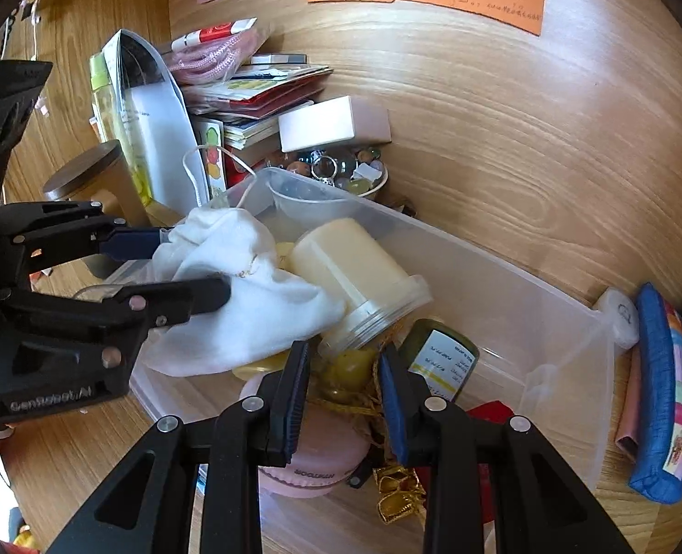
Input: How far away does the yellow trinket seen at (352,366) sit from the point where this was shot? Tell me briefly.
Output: 11.4cm or so.
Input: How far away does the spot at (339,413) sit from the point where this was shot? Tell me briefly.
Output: 10.8cm or so.
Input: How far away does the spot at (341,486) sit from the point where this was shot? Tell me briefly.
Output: 12.4cm or so.
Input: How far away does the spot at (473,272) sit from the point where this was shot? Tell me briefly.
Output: 14.8cm or so.
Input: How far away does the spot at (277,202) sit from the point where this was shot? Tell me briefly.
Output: 21.9cm or so.
